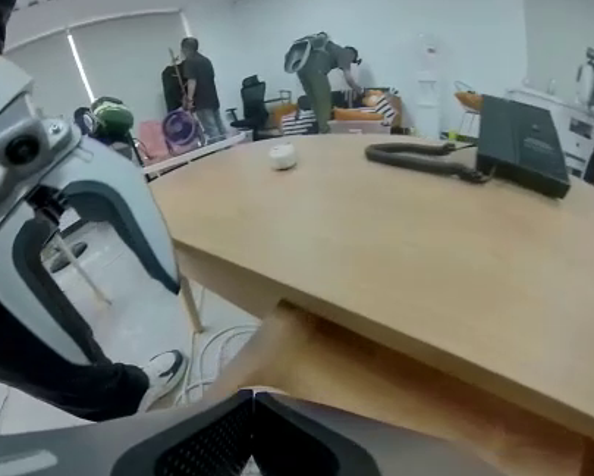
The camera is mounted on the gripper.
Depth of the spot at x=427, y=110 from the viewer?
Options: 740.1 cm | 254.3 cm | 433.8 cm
254.3 cm
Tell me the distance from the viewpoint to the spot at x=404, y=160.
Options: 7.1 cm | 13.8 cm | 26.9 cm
26.9 cm
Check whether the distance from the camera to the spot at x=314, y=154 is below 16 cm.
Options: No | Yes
No
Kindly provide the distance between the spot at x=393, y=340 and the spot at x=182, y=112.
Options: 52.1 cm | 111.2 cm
111.2 cm
